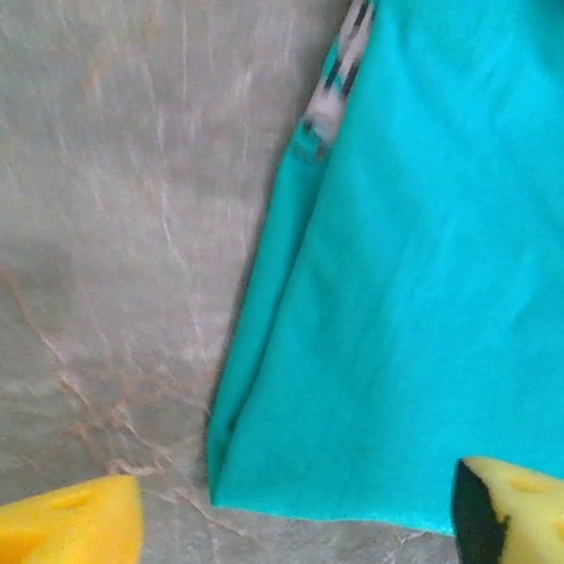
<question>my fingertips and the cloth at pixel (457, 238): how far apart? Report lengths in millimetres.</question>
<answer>Estimated at 106 millimetres.</answer>
